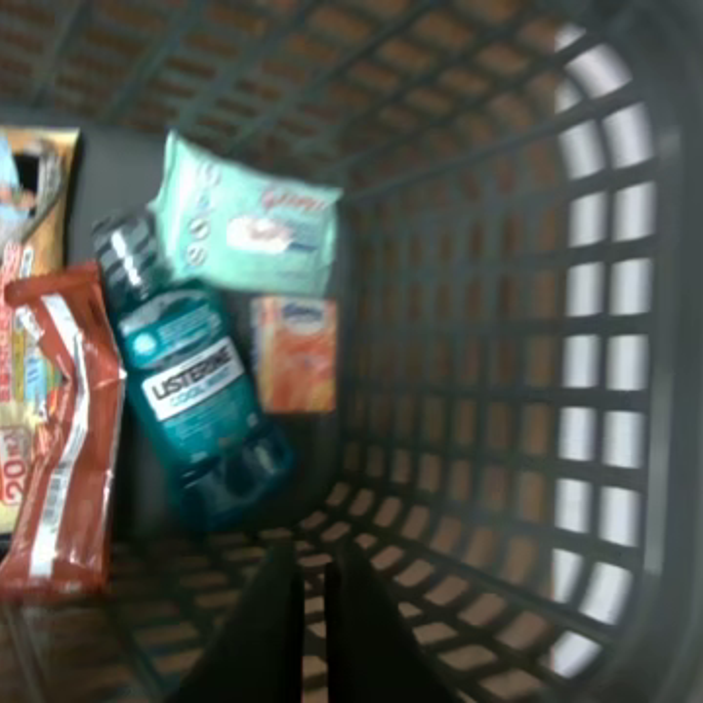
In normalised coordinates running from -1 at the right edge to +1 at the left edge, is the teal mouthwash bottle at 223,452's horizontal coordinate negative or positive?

positive

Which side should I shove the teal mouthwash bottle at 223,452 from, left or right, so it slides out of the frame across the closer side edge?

right

